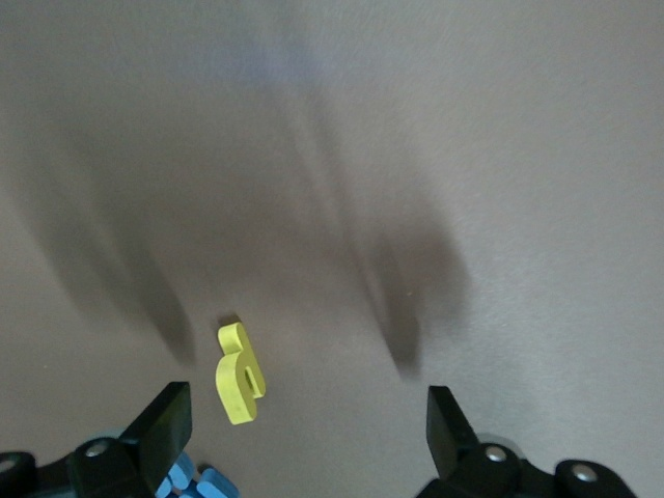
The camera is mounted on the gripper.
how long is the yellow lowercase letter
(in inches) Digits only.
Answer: 1.5
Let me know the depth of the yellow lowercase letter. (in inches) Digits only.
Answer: 6.0
